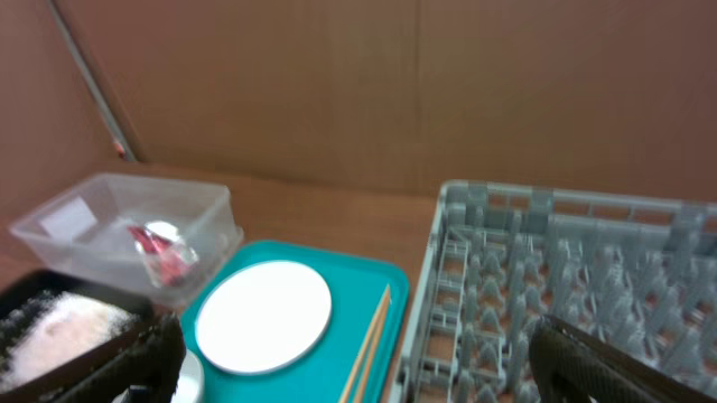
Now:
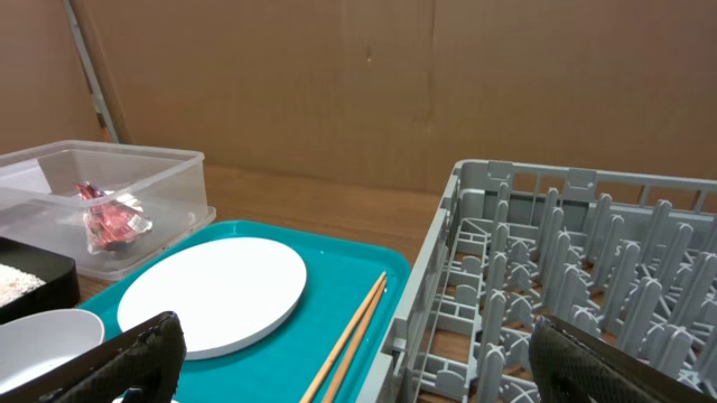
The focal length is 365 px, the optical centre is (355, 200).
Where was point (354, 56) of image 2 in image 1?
[348, 83]
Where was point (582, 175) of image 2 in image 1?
[542, 195]
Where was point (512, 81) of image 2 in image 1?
[487, 107]
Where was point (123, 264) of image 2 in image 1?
[183, 292]
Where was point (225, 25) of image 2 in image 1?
[224, 52]
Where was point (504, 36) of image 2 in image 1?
[480, 71]
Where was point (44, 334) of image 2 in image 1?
hidden
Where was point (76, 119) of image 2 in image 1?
[87, 132]
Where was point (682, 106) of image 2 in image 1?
[625, 131]
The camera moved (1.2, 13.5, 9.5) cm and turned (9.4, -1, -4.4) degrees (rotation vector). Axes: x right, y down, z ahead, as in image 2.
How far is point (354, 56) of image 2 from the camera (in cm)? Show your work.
Match in image 1: (348, 83)
Lens distortion: small
With the camera's turn undone = (348, 83) rotated by (-9.4, 1, 4.4) degrees = (361, 146)
Disparity in y = 146 - 56 = 90 px
Pixels from centre = 146 - 200 = -54 px
Depth = (focal length × move down - pixels from centre × move ahead) / disparity = (365 × 13.5 - (-54) × 9.5) / 90 = (4927.5 - (-513)) / 90 = 5440.5 / 90 = 60.5 cm
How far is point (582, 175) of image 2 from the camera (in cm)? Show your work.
Match in image 1: (542, 195)
Lens distortion: small
With the camera's turn undone = (542, 195) rotated by (-9.4, 1, 4.4) degrees = (550, 271)
Disparity in y = 271 - 175 = 96 px
Pixels from centre = 271 - 200 = 71 px
Depth = (focal length × move down - pixels from centre × move ahead) / disparity = (365 × 13.5 - 71 × 9.5) / 96 = (4927.5 - 674.5) / 96 = 4253 / 96 = 44.3 cm
